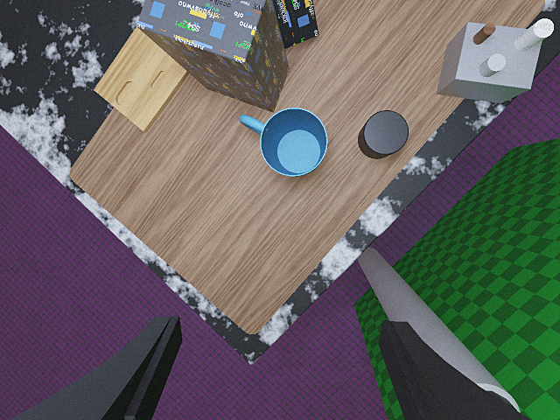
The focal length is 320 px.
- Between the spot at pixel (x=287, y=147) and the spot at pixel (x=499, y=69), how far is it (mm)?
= 240
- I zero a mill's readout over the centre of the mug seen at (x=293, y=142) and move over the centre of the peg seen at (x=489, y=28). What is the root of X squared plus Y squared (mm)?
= 221
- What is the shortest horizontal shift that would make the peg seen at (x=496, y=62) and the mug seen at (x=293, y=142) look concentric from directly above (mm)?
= 217
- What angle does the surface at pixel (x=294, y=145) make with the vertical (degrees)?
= 90
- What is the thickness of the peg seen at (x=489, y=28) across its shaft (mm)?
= 11
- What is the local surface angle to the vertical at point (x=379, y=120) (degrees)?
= 90
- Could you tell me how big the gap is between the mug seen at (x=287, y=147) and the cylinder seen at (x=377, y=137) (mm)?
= 43
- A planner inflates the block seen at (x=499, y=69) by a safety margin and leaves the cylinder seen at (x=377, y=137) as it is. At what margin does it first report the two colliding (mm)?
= 64
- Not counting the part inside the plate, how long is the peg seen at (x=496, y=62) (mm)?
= 18
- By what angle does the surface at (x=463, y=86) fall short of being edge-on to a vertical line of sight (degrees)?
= 0
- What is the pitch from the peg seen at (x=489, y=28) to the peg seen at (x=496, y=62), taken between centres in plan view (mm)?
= 33
